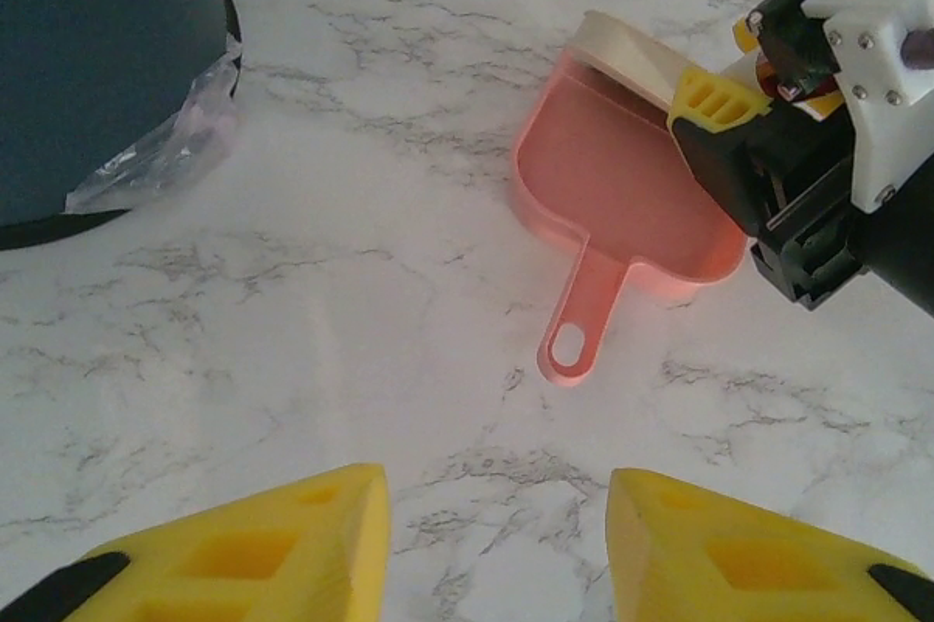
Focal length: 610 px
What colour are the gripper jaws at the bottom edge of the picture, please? Yellow, with black parts
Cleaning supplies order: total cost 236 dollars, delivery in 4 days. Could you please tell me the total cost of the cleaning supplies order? 236 dollars
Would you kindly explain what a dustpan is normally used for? It is normally used for collecting dust and debris swept up from a surface.
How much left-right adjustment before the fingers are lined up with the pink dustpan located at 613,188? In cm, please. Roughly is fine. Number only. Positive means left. -6
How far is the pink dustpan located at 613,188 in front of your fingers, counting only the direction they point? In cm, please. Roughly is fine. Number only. 28
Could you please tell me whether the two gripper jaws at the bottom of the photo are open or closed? The two gripper jaws are open, with a clear gap between them.
